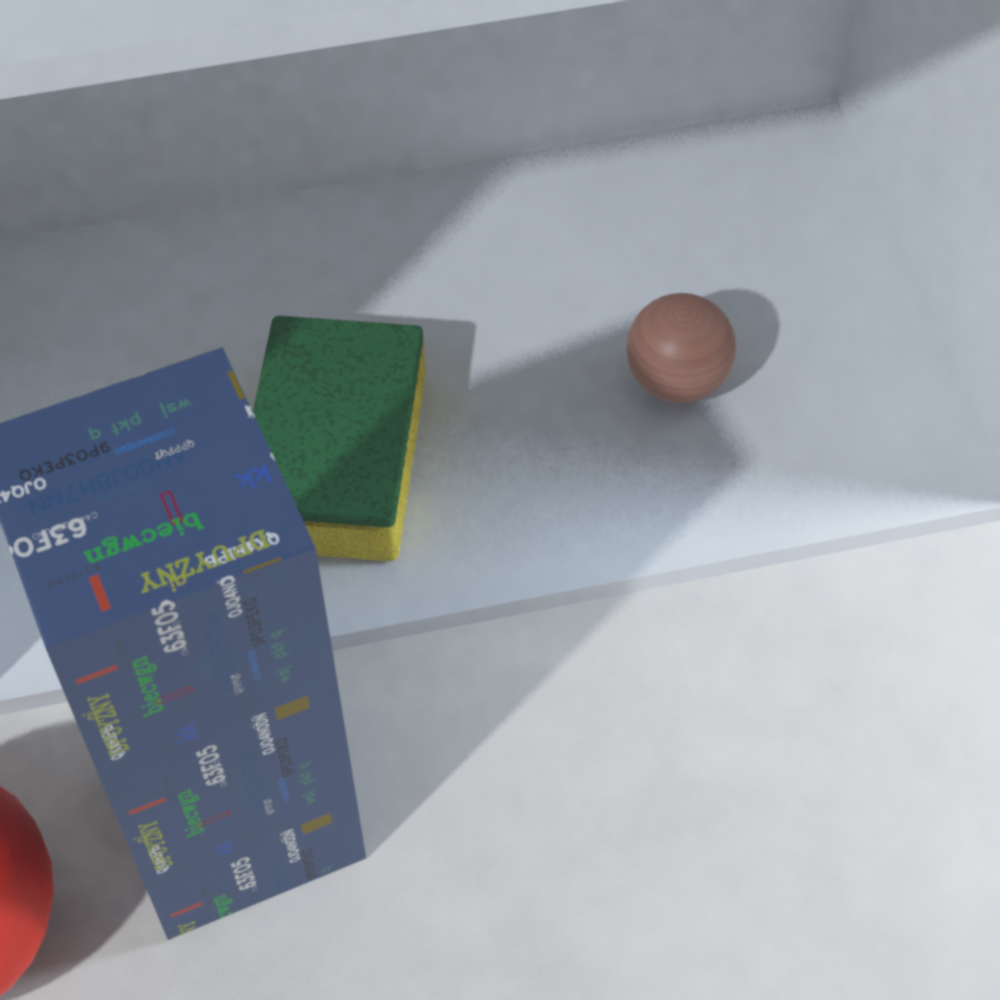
Does the ball seen at (x=681, y=347) lie beyond 50 centimeters of the camera? (yes/no) Answer: yes
How far off is the sponge seen at (x=344, y=427) from whoever took this picture? Reply in plain English. Answer: The camera is separated from the sponge seen at (x=344, y=427) by 71.1 centimeters.
What's the distance to the box seen at (x=186, y=634) from the camera position? Reply in plain English. Answer: The depth of the box seen at (x=186, y=634) is 49.7 centimeters.
Give me the depth of the spot at (x=676, y=6). Reply in plain English. Answer: The z-distance from the camera to the spot at (x=676, y=6) is 77.8 centimeters.
What's the z-distance of the spot at (x=321, y=754) from the camera? Reply in plain English. Answer: The distance between the lens and the spot at (x=321, y=754) is 58.2 centimeters.
